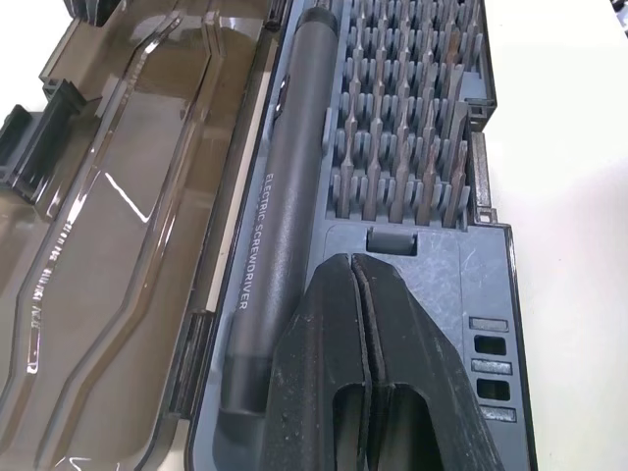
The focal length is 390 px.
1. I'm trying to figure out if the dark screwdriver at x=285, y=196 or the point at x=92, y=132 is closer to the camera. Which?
It's the dark screwdriver at x=285, y=196.
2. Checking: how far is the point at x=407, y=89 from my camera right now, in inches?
I'd say 6.1 in.
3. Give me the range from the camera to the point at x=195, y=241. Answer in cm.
The point at x=195, y=241 sits about 13.1 cm away.
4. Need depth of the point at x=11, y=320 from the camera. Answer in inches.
It's 4.7 in away.
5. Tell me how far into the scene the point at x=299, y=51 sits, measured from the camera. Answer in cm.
Depth: 13.4 cm.
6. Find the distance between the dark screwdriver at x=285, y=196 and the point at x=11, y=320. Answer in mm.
About 95 mm.
